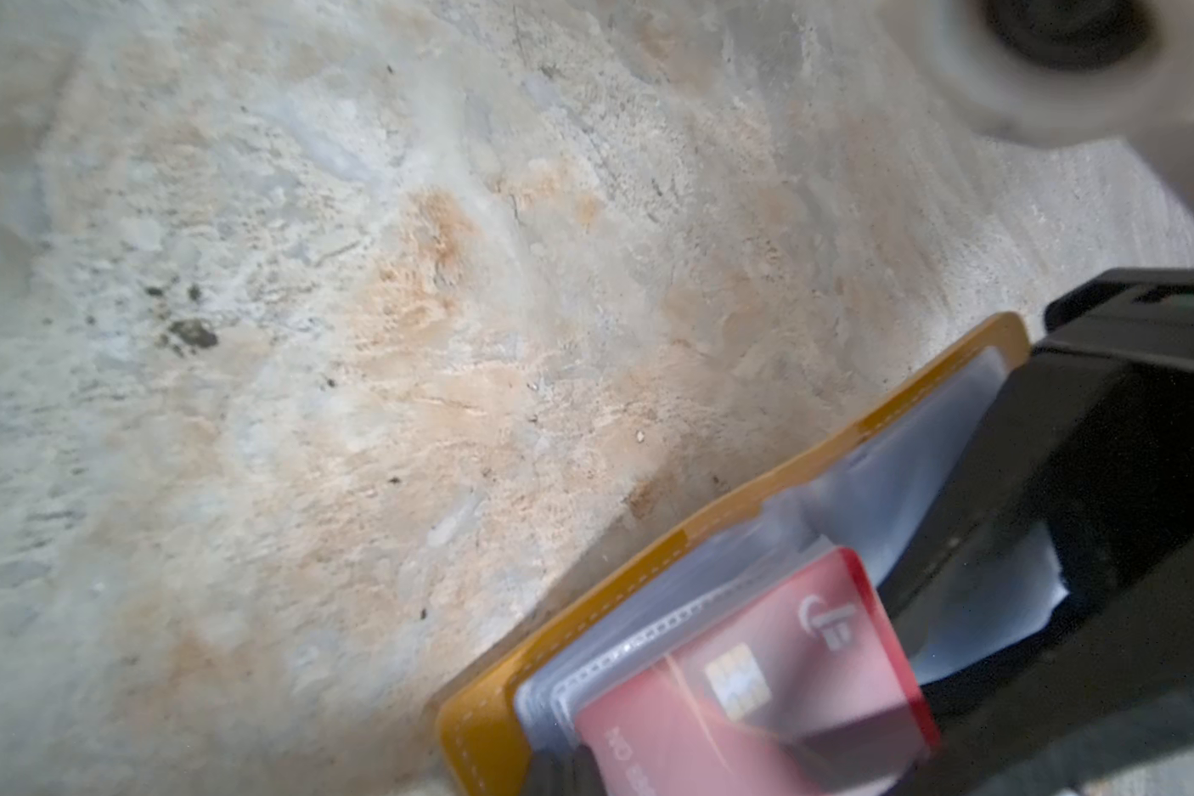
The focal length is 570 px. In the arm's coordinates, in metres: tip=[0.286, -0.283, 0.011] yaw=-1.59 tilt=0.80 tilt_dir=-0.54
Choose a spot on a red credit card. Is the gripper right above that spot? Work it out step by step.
Red credit card: pixel (735, 731)
Where the gripper would land: (533, 770)
Error right in the image ≈ 0.024 m
Error up in the image ≈ 0.008 m
Image right, in the arm's axes = (cos(yaw), sin(yaw)) = (cos(-1.59), sin(-1.59)) = (-0.019, -1.000)
Image up, in the arm's axes = (-sin(yaw), cos(yaw)) = (1.000, -0.019)
Move = error right · image right + error up · image up = 0.024 · (-0.019, -1.000) + 0.008 · (1.000, -0.019) = (0.008, -0.024) m
New position = tip + move = (0.286, -0.283) + (0.008, -0.024) = (0.294, -0.307) m
Length of the move = √(0.008² + (-0.024)²) = 0.025 m
Lined up (within 0.02 m)? 0.025 ≥ 0.02, so no
